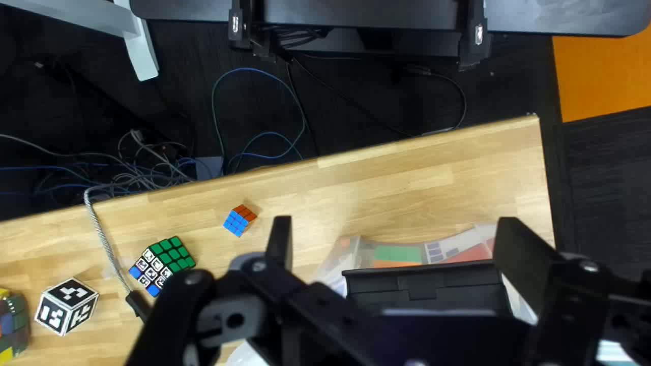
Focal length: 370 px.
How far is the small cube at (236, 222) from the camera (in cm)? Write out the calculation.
Physical span ≈ 4.1 cm
Edges: (230, 231), (248, 207)
Span in the image = √((248 − 230)² + (231 − 207)²) = 30 px
Depth = focal length × physical span ÷ span in the image = 370 × 4.1 ÷ 30 = 50.6 cm
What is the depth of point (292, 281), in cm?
10.5
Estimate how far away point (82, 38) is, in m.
1.308
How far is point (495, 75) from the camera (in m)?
1.194
